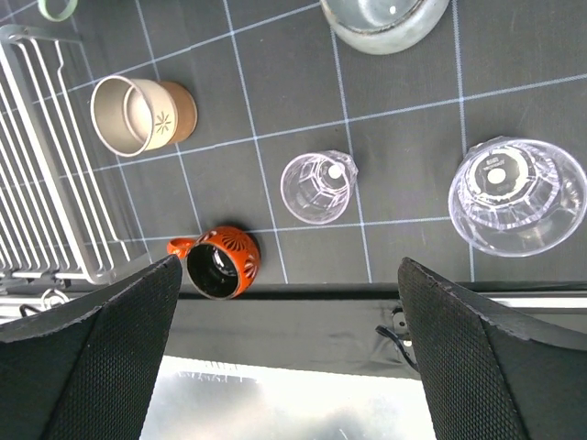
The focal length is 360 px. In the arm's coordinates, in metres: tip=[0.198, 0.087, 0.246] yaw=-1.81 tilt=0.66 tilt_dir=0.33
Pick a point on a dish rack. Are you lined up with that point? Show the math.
Dish rack: pixel (53, 194)
Where the gripper would land if it went straight down: (384, 167)
Offset right in the picture ≈ -0.354 m
Offset up in the picture ≈ -0.042 m
Picture right, in the arm's axes = (cos(yaw), sin(yaw)) = (cos(-1.81), sin(-1.81)) = (-0.237, -0.972)
Picture up, in the arm's axes = (-sin(yaw), cos(yaw)) = (0.972, -0.237)
Move = offset right * picture right + offset up * picture up = -0.354 * (-0.237, -0.972) + (-0.042) * (0.972, -0.237) = (0.043, 0.354) m
Goal = tip + move = (0.198, 0.087) + (0.043, 0.354) = (0.241, 0.441) m
Distance to move = sqrt(0.043^2 + 0.354^2) = 0.357 m
Lined up (within 0.02 m)? 0.357 >= 0.02, so no
